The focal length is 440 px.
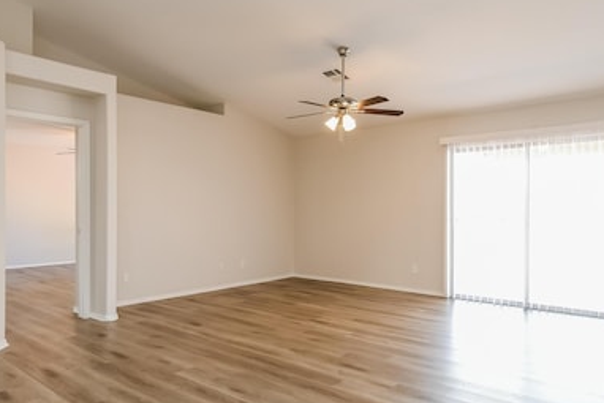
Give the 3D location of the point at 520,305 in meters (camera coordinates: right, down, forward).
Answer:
(3.00, 1.45, 6.29)

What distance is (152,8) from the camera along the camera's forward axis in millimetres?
4789

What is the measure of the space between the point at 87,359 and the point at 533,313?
535 centimetres

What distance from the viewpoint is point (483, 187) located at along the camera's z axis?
6.71 m

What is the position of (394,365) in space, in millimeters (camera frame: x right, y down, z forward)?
(773, 1405, 3779)

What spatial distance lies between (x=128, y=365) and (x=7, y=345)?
1431 millimetres

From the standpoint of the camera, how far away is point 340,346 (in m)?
4.30

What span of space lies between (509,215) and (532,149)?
3.13ft

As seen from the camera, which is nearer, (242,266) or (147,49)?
(147,49)

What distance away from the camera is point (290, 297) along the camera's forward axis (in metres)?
6.67

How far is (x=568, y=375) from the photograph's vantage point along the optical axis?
145 inches

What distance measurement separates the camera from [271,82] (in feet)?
20.9

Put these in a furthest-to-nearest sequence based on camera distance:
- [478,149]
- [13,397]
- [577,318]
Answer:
[478,149] > [577,318] > [13,397]

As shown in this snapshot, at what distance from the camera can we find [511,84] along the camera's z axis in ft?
18.7

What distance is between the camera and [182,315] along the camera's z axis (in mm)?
5396

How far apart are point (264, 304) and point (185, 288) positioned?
4.47ft

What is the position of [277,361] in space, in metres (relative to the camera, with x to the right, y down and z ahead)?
(-0.23, 1.41, 3.84)

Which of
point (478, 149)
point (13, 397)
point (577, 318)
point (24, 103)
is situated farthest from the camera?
point (478, 149)

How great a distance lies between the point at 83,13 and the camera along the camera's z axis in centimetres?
506

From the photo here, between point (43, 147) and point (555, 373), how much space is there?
34.9 feet

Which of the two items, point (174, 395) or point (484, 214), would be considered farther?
point (484, 214)

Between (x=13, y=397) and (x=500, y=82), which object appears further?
(x=500, y=82)

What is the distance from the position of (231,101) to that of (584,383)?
601 cm
